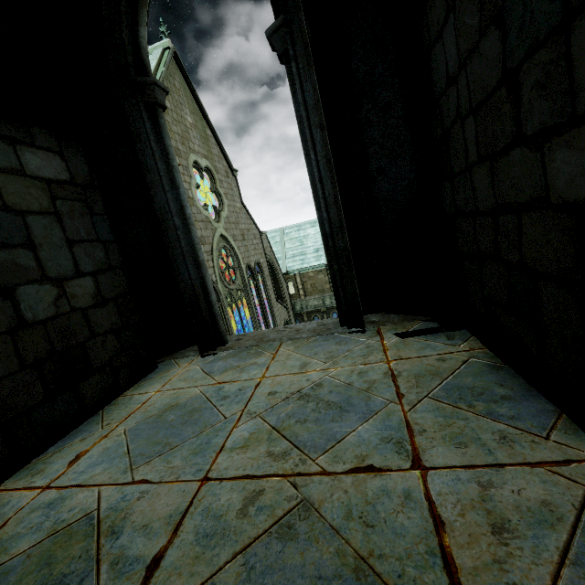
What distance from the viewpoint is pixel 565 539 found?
3.37ft

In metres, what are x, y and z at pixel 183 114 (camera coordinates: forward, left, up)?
(16.72, 6.24, 10.16)

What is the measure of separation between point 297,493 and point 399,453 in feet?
1.89

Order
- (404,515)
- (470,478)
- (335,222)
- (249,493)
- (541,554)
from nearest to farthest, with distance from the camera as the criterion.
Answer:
(541,554)
(404,515)
(470,478)
(249,493)
(335,222)

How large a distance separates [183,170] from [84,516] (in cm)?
1658

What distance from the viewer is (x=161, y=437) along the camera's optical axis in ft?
7.40

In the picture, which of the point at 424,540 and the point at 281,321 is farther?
the point at 281,321

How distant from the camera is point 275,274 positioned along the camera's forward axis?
2948cm

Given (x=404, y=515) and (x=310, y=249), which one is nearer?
(x=404, y=515)

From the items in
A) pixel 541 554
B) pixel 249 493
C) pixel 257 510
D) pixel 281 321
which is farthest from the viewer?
pixel 281 321

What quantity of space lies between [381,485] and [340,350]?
170cm

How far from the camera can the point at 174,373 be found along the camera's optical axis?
356 centimetres

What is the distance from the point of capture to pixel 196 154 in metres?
17.3

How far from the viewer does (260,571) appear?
3.79 ft

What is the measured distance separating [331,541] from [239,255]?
2011 cm

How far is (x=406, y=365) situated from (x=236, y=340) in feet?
7.88

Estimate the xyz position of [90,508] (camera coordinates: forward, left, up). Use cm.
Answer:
(170, 117, -126)

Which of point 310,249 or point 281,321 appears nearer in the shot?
point 281,321

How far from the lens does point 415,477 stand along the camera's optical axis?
1.40m

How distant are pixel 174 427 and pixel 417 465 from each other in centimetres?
182

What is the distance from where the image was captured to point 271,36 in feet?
9.92

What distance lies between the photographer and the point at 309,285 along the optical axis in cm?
3884

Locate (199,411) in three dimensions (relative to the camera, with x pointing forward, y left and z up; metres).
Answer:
(2.50, 0.79, -1.02)
